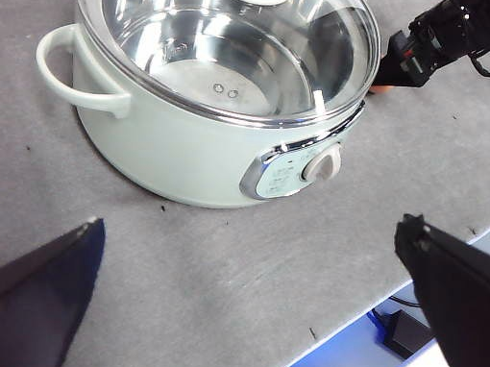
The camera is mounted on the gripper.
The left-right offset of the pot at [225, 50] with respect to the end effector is 0.030 m left.
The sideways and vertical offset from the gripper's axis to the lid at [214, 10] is 0.038 m left and 0.043 m up.
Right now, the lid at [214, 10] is 0.344 m from the gripper tips.
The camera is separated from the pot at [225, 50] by 0.466 m.
